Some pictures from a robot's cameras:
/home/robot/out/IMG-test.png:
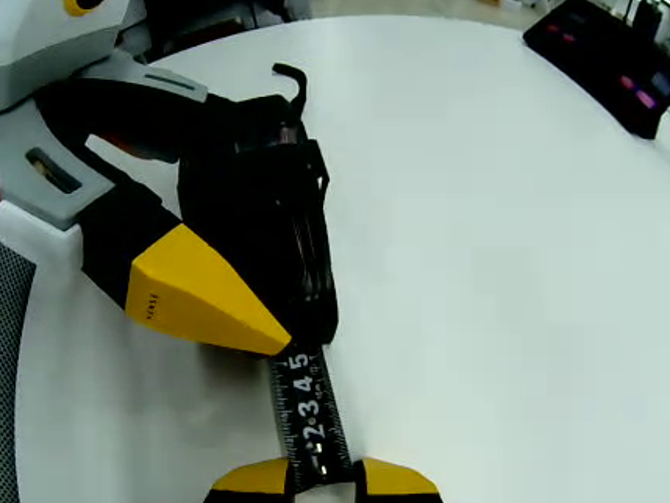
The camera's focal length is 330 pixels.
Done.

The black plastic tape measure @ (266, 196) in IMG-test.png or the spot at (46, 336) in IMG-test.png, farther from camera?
spot at (46, 336) in IMG-test.png
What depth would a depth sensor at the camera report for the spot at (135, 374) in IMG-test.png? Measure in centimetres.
13.8
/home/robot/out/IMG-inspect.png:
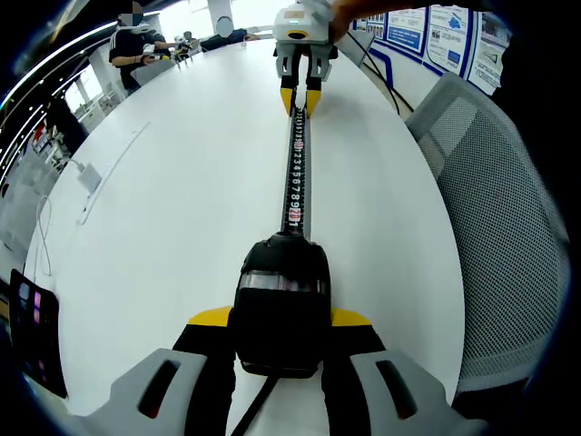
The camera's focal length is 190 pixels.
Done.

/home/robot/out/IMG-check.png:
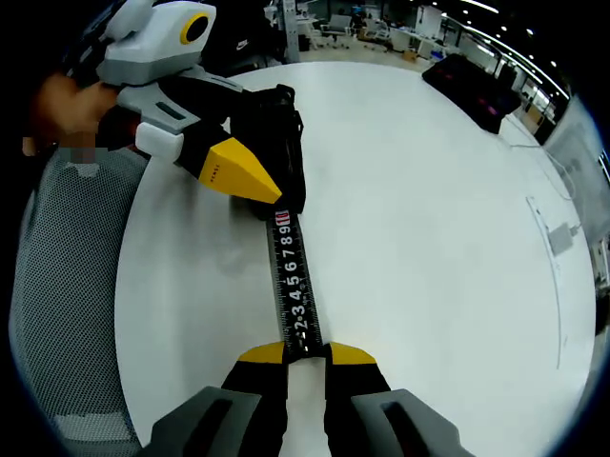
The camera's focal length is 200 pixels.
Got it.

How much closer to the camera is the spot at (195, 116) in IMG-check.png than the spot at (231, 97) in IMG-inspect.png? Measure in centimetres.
25.5
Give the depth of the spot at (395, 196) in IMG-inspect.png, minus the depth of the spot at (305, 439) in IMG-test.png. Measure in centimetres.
10.0
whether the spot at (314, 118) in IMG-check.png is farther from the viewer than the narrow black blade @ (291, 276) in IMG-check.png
Yes
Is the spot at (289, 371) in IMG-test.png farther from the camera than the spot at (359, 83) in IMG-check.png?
No
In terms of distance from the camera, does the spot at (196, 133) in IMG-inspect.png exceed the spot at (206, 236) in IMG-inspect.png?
Yes
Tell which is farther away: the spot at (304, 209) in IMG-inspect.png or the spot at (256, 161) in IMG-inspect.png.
spot at (256, 161) in IMG-inspect.png
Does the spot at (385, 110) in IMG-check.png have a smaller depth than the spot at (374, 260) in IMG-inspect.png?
No
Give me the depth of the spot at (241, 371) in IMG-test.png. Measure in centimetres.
14.0
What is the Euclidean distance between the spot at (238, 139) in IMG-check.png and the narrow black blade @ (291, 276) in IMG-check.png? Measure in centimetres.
10.0
